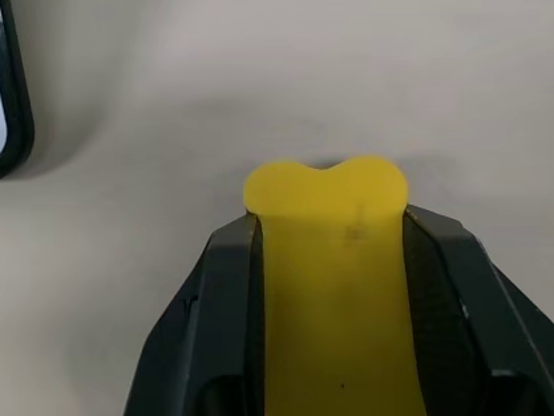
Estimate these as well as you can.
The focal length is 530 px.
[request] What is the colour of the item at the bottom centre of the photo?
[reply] Yellow
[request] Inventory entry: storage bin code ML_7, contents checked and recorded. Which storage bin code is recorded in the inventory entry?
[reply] The recorded storage bin code is ML_7.
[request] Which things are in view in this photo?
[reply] A yellow item with a two-lobed top, two black gripper fingers, a dark-edged object and a pale surface
[request] The spot at x=211, y=101 from the spot @ x=328, y=265, distance? Tell me briefly.
[reply] Estimated: 4.2 cm.
[request] What's the distance to the spot at x=354, y=237 from the camera position? Tell me briefly.
[reply] Somewhere near 9.3 cm.
[request] What depth would a depth sensor at the camera report for the spot @ x=328, y=265? Tell me briefly.
[reply] Approximately 9.2 cm.
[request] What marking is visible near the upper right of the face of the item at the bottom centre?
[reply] There is a faint, dark smudge on its face.
[request] Tell me the distance from the camera to the spot at x=211, y=101. Tell me briefly.
[reply] Somewhere near 10.8 cm.
